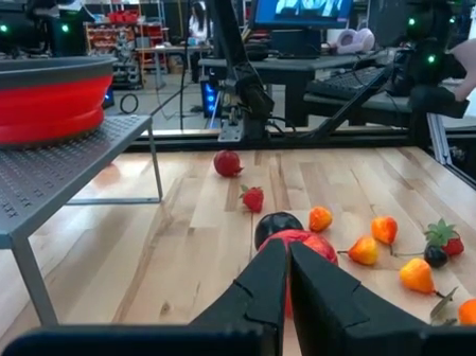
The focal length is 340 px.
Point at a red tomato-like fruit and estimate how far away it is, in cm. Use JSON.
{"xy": [226, 159], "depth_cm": 65.1}
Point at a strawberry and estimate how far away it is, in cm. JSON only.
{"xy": [254, 206], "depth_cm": 54.6}
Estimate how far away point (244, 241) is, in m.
0.479
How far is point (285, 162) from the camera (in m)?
0.727
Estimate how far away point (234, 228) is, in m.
0.506
